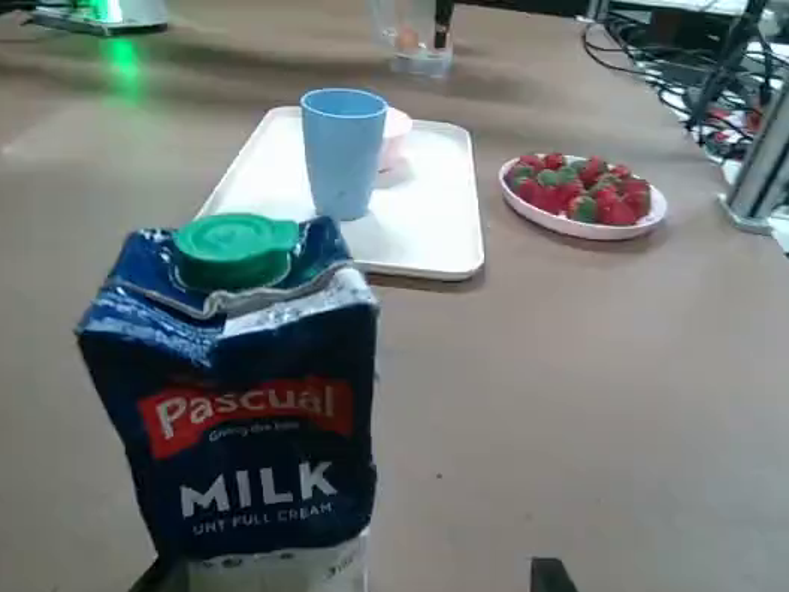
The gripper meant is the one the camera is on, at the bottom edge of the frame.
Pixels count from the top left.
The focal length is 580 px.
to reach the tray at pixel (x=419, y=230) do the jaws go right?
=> Yes
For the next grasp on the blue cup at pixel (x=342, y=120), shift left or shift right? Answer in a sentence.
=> For alignment with the blue cup at pixel (x=342, y=120), the direction of travel is left.
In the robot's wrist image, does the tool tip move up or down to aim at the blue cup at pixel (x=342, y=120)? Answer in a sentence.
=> For the fingers to point right at the blue cup at pixel (x=342, y=120), the wrist-cam view says move up.
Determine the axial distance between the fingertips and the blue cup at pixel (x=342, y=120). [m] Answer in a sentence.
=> Along where the gripper points, the separation between its tips and the blue cup at pixel (x=342, y=120) is 0.365 m.
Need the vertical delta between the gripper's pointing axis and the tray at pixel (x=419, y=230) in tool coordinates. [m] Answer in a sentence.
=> In tool coordinates, the vertical delta from the gripper's pointing axis to the tray at pixel (x=419, y=230) is 0.133 m up.
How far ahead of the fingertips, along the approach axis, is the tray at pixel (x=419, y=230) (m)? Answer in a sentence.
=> The axial distance from the jaws to the tray at pixel (x=419, y=230) is 0.427 m.
